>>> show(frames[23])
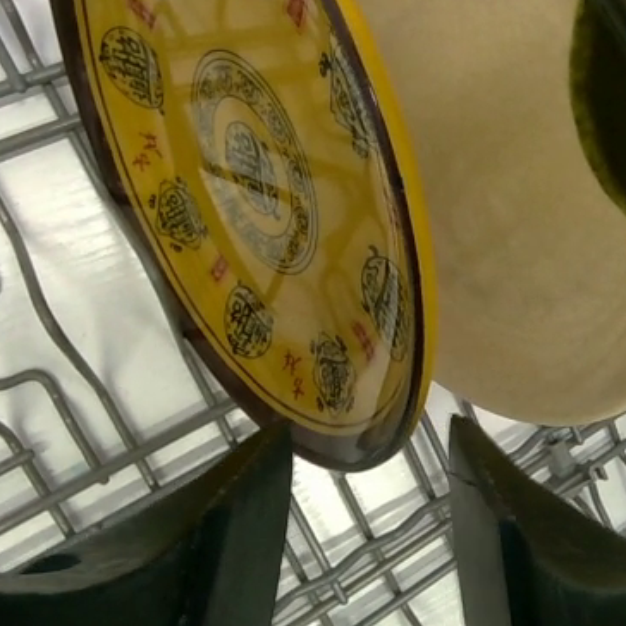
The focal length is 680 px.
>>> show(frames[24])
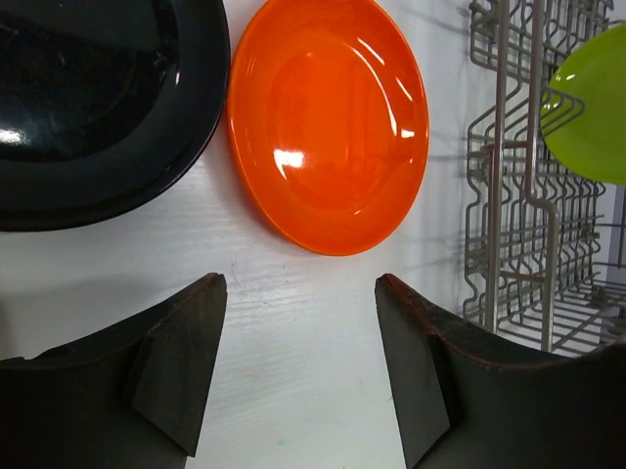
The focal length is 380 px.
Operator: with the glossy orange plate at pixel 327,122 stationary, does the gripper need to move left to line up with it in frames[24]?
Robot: no
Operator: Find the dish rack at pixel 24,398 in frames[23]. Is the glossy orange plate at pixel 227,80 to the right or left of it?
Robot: right
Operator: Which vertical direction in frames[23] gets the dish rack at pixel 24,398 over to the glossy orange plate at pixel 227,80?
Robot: up
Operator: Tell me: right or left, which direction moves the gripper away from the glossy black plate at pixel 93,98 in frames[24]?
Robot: right
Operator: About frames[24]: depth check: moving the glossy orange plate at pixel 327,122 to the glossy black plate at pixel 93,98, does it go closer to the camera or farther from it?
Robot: closer
